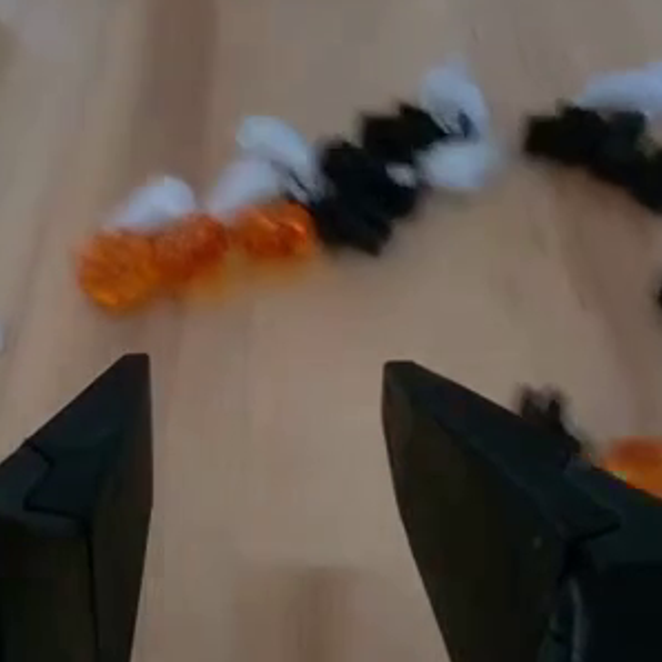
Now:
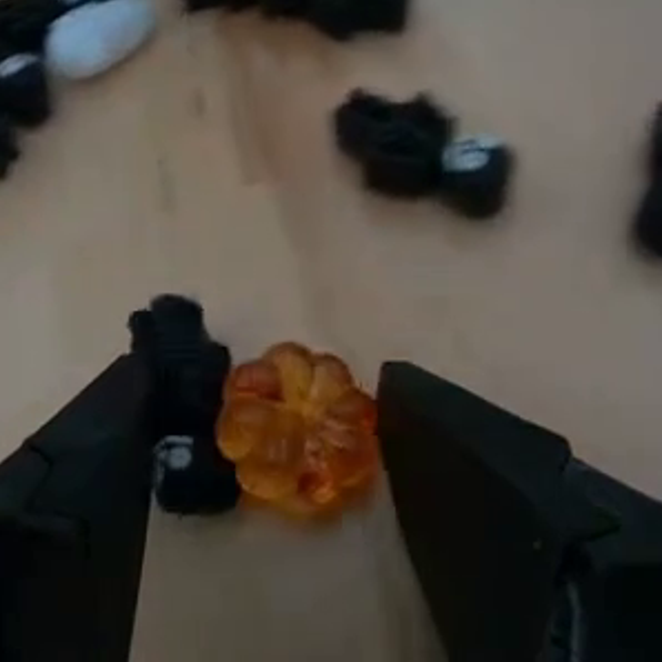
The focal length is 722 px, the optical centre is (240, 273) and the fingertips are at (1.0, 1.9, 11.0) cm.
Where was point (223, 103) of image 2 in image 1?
[558, 240]
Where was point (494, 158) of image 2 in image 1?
out of view
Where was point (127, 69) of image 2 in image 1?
[478, 194]
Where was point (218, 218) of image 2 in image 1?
[559, 331]
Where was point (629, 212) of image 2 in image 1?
out of view
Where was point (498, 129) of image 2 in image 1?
out of view
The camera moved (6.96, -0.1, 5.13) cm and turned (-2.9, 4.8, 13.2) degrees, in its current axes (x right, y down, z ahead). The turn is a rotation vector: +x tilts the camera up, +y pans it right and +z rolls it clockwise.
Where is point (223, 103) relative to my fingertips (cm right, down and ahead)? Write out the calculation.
Match in image 1: (558, 240)
Lens distortion: small
Without the rotation = (558, 240) rotated by (2.9, -4.8, -13.2) degrees = (471, 142)
Parallax in x = 471 - 223 = 248 px
Pixels from centre = 471 - 240 = 231 px
Depth = (focal length · move right - pixels from centre · move ahead) / parallax = (722 · 6.96 - 231 · 5.13) / 248 = (5025.12 - 1185.03) / 248 = 3840.09 / 248 = 15.5 cm
Right of the camera = (x - centre x) · depth / focal length = (223 - 240) · 15.5 / 722 = -0.4 cm
Down from the camera = (y - centre y) · depth / focal length = (103 - 273) · 15.5 / 722 = -3.6 cm
From the fingertips = (right, down, depth) - fingertips = (-0.4, -3.6, 15.5) - (1.0, 1.9, 11.0) = (-1.4, -5.5, 4.5) cm
Would closing now pinch that exact spot? no
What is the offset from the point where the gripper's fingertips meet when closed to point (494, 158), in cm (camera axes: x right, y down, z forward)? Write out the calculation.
Match in image 1: out of view, so can't triangulate
Depth ≈ 11.7 cm
Right of the camera = (x - centre x) · depth / focal length = (494 - 240) · 11.7 / 722 = 4.1 cm
Down from the camera = (y - centre y) · depth / focal length = (158 - 273) · 11.7 / 722 = -1.9 cm
From the fingertips = (right, down, depth) - fingertips = (4.1, -1.9, 11.7) - (1.0, 1.9, 11.0) = (3.1, -3.8, 0.7) cm
Would closing now pinch that exact spot? no
